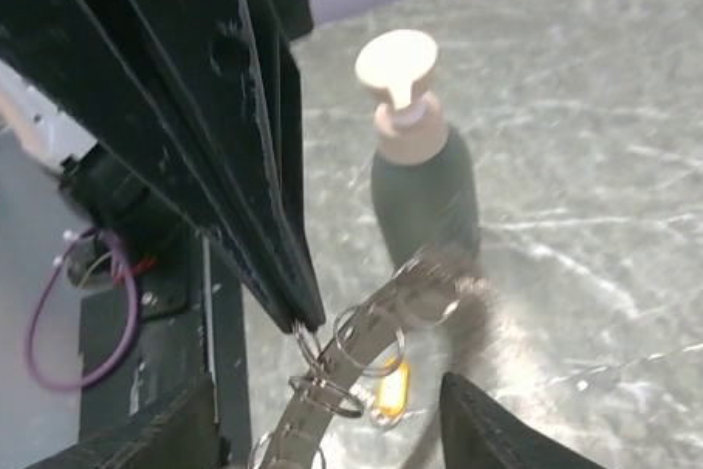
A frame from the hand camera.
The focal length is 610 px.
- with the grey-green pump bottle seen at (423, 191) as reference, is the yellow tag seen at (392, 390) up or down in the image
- down
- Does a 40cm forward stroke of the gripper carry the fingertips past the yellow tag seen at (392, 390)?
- yes
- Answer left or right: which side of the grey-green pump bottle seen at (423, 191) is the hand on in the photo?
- left
